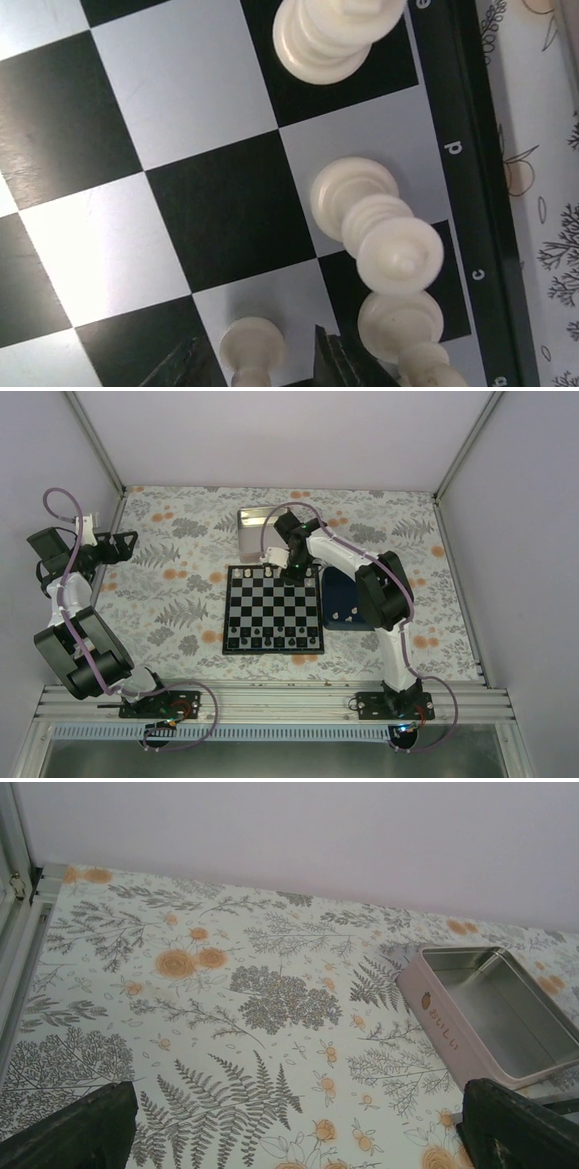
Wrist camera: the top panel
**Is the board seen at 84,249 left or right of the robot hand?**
left

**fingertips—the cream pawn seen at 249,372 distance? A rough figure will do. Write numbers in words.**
five millimetres

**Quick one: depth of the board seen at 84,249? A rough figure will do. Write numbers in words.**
one hundred three millimetres

